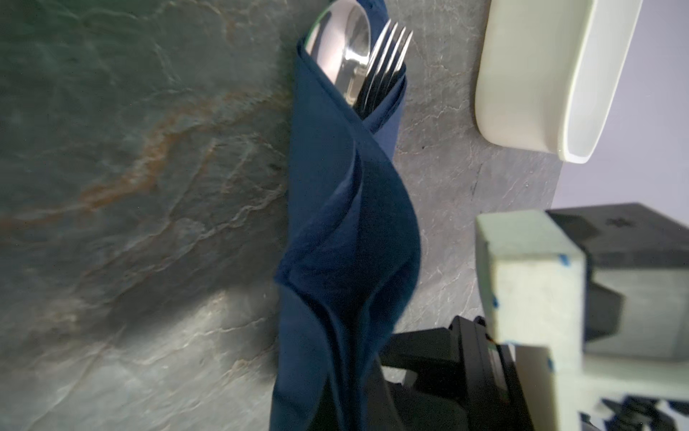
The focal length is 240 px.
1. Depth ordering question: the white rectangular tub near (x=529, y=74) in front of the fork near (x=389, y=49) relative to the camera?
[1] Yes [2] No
2
